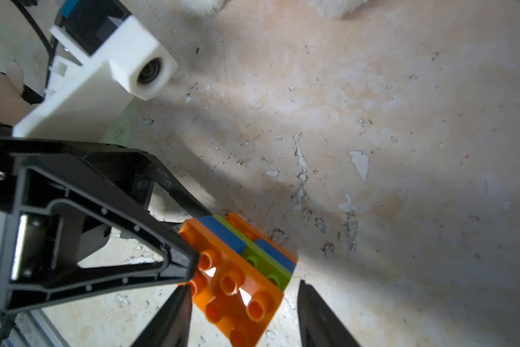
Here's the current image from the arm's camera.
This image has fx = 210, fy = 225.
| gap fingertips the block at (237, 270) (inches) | 0.4 |
